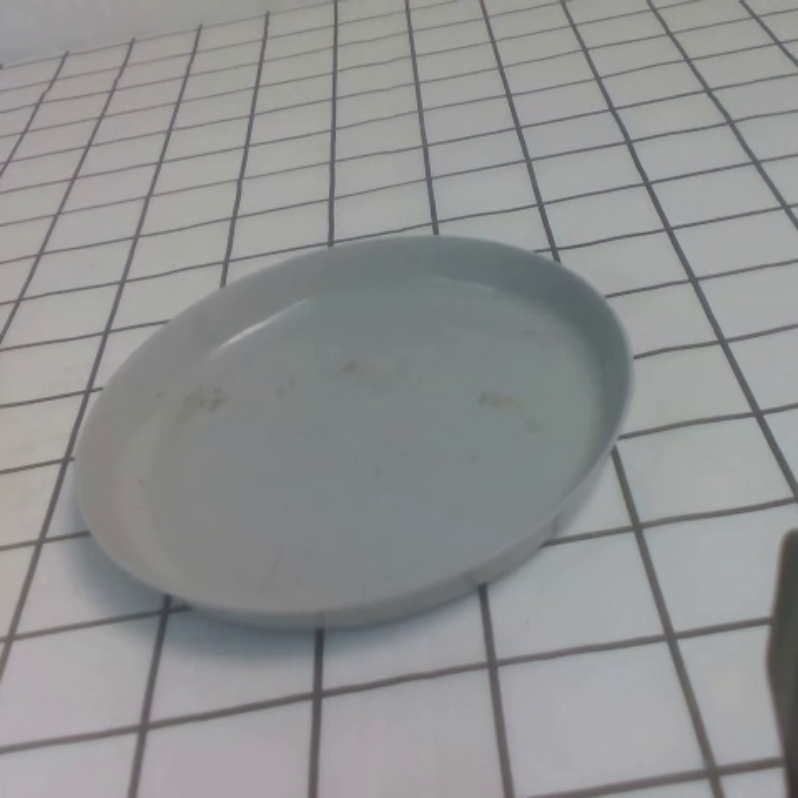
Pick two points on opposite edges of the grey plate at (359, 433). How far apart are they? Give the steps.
Actual span ≈ 19.3 cm
Edge pixels: (82, 509), (631, 360)
Span in the image = √((631 - 82)² + (509 - 360)²) = 569 px
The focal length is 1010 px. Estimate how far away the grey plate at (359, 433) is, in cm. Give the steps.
Depth = focal length · actual span / span in the image = 1010 · 19.3 / 569 = 34.3 cm
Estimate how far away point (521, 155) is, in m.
0.52
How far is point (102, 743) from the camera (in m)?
0.29
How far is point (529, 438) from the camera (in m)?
0.35
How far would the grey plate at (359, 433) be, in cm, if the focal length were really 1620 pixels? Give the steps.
Depth = focal length · actual span / span in the image = 1620 · 19.3 / 569 = 54.9 cm
